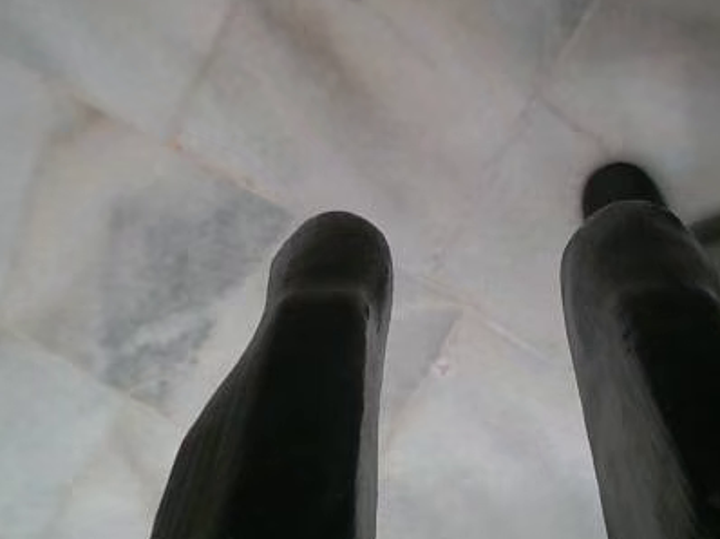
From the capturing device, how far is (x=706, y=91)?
521mm

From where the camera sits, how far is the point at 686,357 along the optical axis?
6.5 centimetres

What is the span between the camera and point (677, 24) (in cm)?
51.7

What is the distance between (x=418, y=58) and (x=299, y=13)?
104mm

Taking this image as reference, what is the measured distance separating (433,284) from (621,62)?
8.98 inches

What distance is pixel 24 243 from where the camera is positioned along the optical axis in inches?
27.11

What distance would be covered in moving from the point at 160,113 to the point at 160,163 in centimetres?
4.3

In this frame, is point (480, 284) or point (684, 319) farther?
point (480, 284)

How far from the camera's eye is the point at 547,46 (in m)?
0.546

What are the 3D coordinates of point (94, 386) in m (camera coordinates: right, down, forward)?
(-0.238, 0.104, 0.701)

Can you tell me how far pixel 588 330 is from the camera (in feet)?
0.284

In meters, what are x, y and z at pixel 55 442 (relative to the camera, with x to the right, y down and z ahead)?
(-0.281, 0.159, 0.725)

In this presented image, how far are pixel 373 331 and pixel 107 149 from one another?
2.028 feet

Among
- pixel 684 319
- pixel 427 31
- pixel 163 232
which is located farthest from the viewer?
pixel 163 232

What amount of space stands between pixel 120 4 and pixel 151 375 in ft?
1.052

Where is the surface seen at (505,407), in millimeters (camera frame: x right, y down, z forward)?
(121, 114, 613)

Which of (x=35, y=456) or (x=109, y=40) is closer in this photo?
(x=109, y=40)

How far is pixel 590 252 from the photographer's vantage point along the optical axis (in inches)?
3.46

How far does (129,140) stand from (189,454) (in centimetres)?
61.5

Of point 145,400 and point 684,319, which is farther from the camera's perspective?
point 145,400

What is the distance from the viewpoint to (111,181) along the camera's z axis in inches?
25.76

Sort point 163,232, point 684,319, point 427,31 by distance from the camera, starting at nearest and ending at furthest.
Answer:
1. point 684,319
2. point 427,31
3. point 163,232

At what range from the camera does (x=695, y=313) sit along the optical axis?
7.0cm
